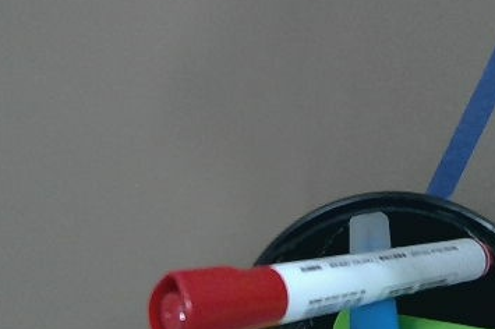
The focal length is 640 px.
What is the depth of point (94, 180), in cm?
28.2
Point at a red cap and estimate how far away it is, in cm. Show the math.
Pixel: (195, 305)
Endpoints: (149, 314), (285, 286)
Span in the image = √((285 - 149)² + (314 - 286)²) = 139 px
Real span ≈ 2.7 cm
Depth = focal length × real span / span in the image = 640 × 2.7 / 139 = 12.4 cm
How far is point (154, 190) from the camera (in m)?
0.278
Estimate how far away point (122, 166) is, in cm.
28.1
